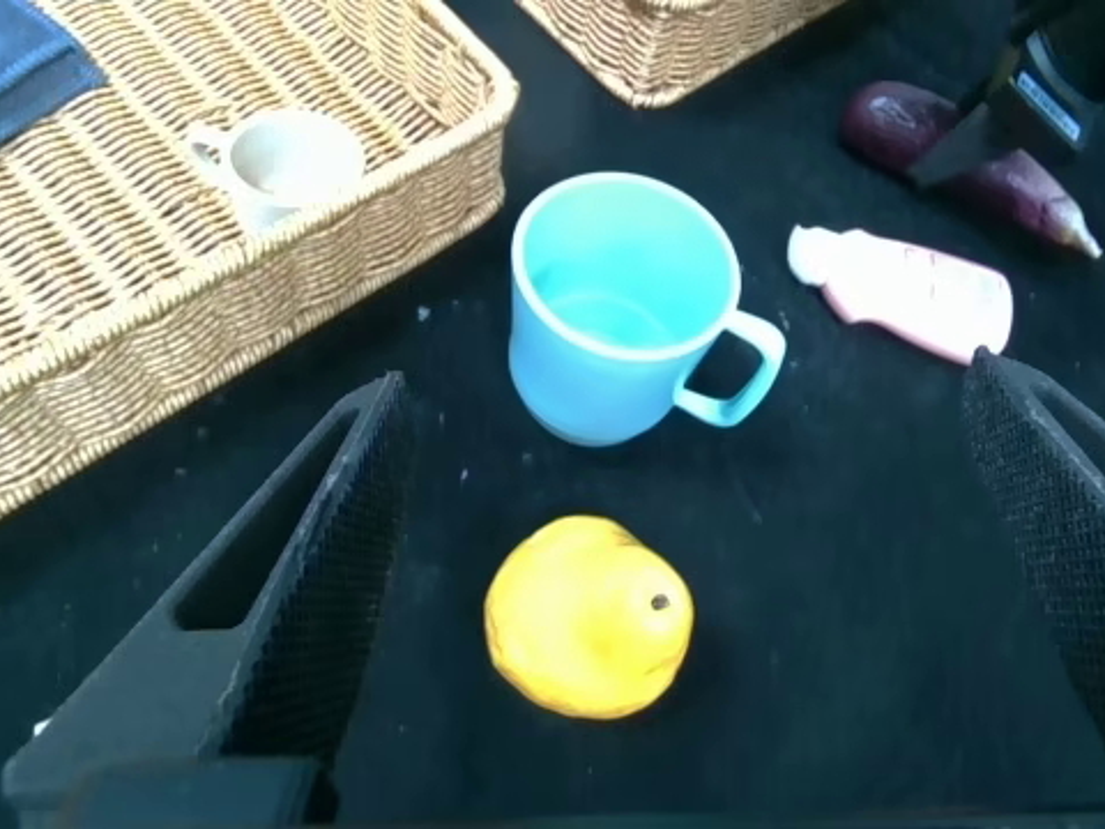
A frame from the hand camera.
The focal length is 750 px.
> In the robot's view, is the yellow pear-like fruit at x=588, y=606 narrower than 5.2 inches? Write 1 for yes and 0 for no.
1
> For reaching the light blue mug, does the yellow pear-like fruit at x=588, y=606 go up or down in the picture?
up
